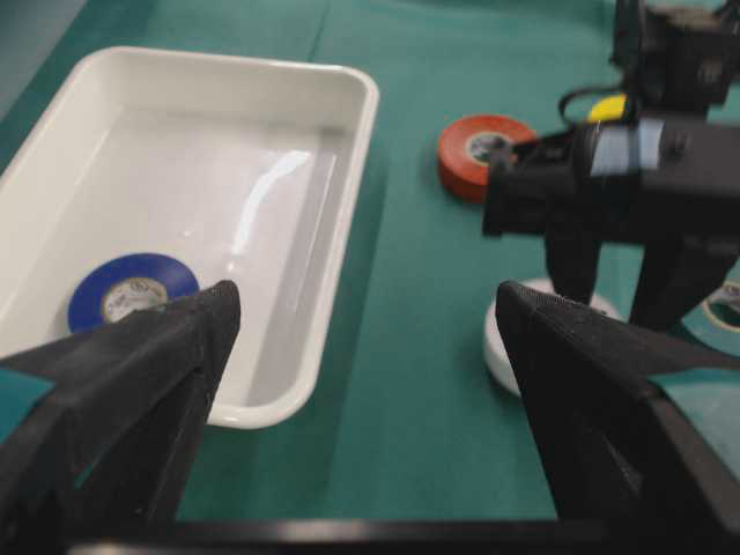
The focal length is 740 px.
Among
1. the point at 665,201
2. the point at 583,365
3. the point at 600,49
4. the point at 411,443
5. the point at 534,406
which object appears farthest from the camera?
the point at 600,49

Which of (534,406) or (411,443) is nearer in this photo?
(534,406)

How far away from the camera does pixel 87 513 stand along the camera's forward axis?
0.322 ft

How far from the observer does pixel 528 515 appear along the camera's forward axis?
0.368m

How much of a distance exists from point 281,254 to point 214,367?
0.330 metres

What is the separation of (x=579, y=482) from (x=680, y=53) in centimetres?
21.0

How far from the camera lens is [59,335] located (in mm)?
436

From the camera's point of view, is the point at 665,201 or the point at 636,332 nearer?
the point at 636,332

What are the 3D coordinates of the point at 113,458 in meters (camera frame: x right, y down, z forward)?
(-0.043, 0.033, 0.130)

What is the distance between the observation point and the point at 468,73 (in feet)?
1.963

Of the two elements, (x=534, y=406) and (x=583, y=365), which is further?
(x=534, y=406)

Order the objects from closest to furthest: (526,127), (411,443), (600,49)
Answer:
(411,443), (526,127), (600,49)

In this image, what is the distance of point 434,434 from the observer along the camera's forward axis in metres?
0.397

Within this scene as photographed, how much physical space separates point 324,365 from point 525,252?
0.506 ft

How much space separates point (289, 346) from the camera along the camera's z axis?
43.0cm

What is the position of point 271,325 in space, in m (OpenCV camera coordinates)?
(-0.052, 0.032, 0.442)

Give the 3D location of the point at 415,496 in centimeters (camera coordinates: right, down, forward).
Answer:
(2.9, 11.4, 37.5)

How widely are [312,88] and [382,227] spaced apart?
0.408 ft

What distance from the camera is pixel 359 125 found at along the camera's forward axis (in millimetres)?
500

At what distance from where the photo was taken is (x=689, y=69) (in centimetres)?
28.0

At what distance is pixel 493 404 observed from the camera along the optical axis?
0.409 m

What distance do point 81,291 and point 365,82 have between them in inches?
9.42

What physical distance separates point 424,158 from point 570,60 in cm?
17.4
